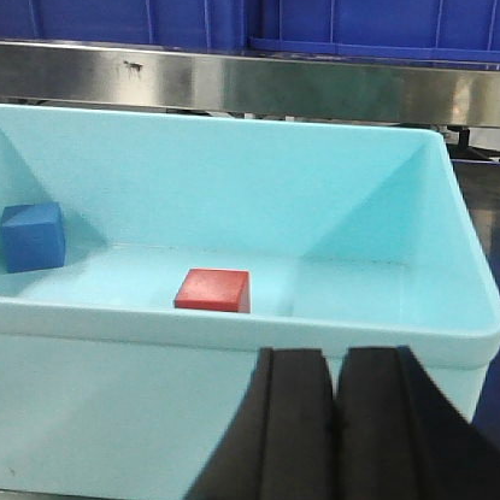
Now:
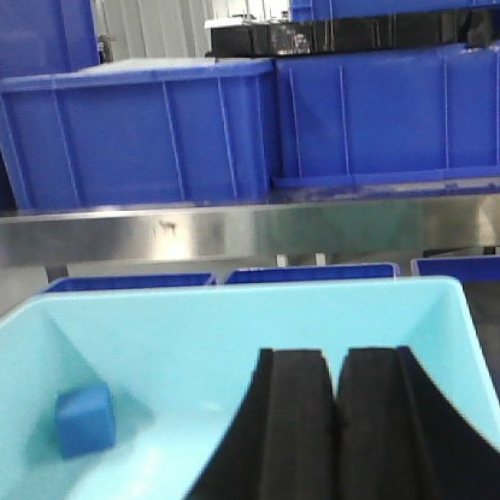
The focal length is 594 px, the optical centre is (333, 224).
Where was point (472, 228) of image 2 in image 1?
[453, 105]
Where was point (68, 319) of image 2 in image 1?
[18, 130]
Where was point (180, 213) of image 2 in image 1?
[147, 54]
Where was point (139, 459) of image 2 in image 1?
[89, 279]
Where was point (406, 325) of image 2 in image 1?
[383, 175]
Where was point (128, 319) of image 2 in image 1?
[84, 138]
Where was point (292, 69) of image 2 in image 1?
out of view
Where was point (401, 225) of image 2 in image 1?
[382, 94]
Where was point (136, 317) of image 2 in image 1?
[94, 136]
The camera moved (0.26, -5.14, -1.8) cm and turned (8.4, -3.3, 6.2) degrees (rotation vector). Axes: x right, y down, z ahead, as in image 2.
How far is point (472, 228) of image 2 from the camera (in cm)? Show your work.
Same point in image 1: (453, 105)
Lens distortion: small
Corrected for the turn = (453, 105) rotated by (-8.4, 3.3, -6.2) degrees = (477, 179)
Disparity in y = 179 - 228 = -49 px
Pixels from centre = 179 - 224 = -45 px
Depth = (focal length * move down - pixels from centre * move ahead) / disparity = (594 * (-5.14) - (-45) * (-1.8)) / (-49) = (-3053.16 - 81) / (-49) = -3134.16 / (-49) = 64.0 cm
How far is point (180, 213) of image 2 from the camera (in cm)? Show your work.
Same point in image 1: (147, 54)
Lens distortion: small
Corrected for the turn = (147, 54) rotated by (-8.4, 3.3, -6.2) degrees = (177, 165)
Disparity in y = 165 - 213 = -48 px
Pixels from centre = 165 - 224 = -59 px
Depth = (focal length * move down - pixels from centre * move ahead) / disparity = (594 * (-5.14) - (-59) * (-1.8)) / (-48) = (-3053.16 - 106.2) / (-48) = -3159.36 / (-48) = 65.8 cm
